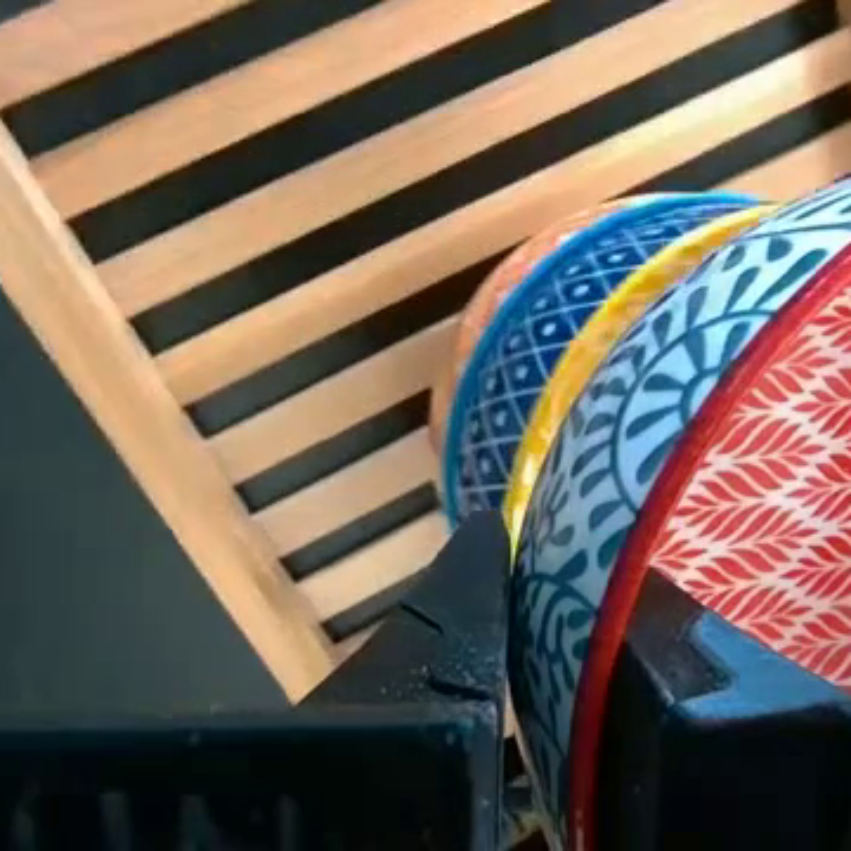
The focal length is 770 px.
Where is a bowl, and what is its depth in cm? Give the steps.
Pixel: (556, 296)
Endpoints: (442, 475), (678, 195)
Apparent size = √((678 - 442)² + (475 - 195)²) = 366 px
True size ≈ 7.5 cm
Depth = focal length × true size / apparent size = 770 × 7.5 / 366 = 15.8 cm
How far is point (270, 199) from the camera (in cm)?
19.5
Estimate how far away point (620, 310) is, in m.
0.133
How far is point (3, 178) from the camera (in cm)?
16.8
